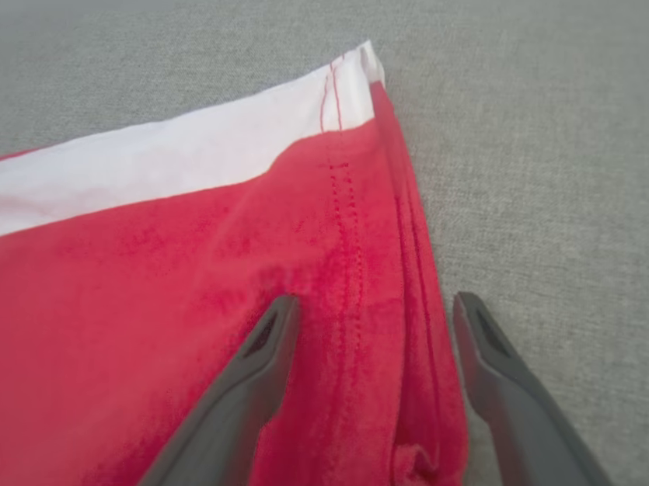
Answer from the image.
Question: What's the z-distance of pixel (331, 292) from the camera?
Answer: 11 cm.

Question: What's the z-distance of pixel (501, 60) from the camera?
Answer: 15 cm.

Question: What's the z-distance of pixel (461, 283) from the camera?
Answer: 12 cm.

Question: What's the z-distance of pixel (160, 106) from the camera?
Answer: 19 cm.

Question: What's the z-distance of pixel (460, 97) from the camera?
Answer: 15 cm.

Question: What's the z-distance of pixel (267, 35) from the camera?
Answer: 19 cm.

